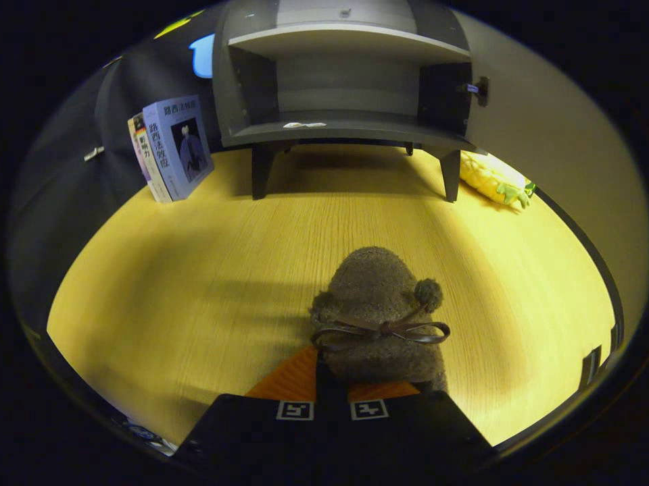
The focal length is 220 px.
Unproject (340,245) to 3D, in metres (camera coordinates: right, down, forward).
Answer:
(0.019, 0.003, 0.268)

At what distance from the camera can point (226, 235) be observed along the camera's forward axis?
0.294 m

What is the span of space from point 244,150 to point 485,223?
2.086 ft

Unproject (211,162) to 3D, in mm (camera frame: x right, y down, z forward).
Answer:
(-286, -235, 473)

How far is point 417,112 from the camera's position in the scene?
17.24 inches

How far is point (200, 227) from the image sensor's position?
1.024 ft

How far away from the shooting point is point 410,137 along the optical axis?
0.251 metres

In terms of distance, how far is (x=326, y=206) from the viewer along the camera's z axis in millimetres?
330

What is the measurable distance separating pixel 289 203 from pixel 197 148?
297mm

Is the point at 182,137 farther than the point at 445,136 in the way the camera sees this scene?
Yes

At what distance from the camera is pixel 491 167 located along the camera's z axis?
302 millimetres

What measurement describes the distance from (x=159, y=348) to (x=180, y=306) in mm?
68

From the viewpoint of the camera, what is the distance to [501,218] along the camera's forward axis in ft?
0.981

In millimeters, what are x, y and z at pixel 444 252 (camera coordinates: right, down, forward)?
(151, 12, 250)

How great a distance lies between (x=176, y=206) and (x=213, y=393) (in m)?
0.390

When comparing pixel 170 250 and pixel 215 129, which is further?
pixel 215 129

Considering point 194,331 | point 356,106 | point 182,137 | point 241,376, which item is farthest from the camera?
point 356,106

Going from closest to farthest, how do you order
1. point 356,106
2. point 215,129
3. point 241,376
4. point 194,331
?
point 241,376, point 194,331, point 356,106, point 215,129

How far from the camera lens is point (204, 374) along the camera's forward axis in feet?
0.499

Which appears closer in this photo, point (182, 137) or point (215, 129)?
point (182, 137)

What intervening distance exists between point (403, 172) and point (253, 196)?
296 millimetres

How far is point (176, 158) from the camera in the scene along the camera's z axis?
0.335 m

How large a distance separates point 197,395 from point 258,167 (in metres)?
0.368
